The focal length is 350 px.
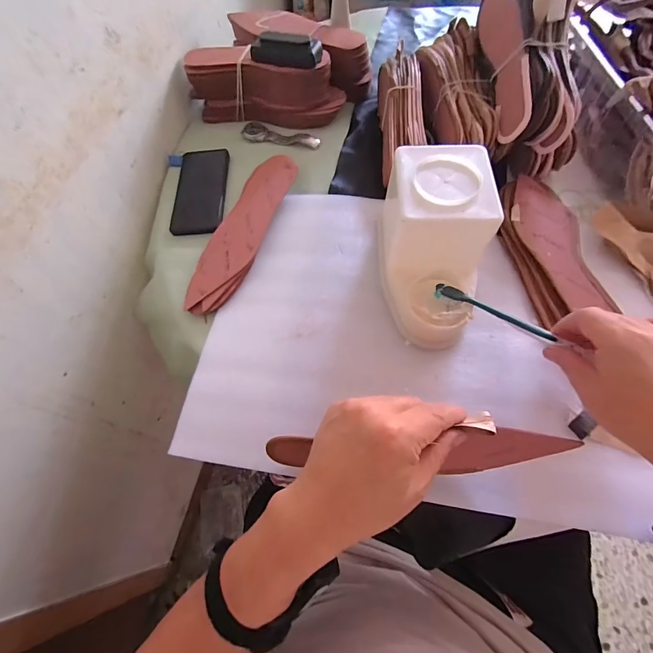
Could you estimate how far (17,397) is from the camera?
393 mm

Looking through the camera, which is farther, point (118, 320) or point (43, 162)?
point (118, 320)

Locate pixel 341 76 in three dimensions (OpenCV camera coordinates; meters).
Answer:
(0.023, -0.398, 0.553)

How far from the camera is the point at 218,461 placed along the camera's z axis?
360 millimetres

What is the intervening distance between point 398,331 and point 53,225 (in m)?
0.421

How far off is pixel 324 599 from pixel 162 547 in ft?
1.954

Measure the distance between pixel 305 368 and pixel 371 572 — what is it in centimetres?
26.1

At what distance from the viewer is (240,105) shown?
584 millimetres

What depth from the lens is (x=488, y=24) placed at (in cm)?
49.6

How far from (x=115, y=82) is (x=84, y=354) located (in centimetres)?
37.2

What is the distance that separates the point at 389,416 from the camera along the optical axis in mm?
250

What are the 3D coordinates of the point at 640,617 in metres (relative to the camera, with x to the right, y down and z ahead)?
(0.713, 0.660, 0.848)

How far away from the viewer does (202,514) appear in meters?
0.922

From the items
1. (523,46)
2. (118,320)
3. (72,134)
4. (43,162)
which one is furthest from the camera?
(118,320)

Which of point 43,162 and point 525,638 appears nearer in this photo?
point 43,162

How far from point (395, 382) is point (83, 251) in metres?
0.434

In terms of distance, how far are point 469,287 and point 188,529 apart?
903 millimetres

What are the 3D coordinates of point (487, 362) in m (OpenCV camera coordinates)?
(0.175, 0.038, 0.394)

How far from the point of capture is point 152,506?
0.728 m

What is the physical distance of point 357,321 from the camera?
0.417 metres

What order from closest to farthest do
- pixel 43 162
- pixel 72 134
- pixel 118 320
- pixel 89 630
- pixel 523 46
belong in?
pixel 43 162, pixel 72 134, pixel 523 46, pixel 118 320, pixel 89 630

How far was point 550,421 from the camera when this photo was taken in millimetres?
363
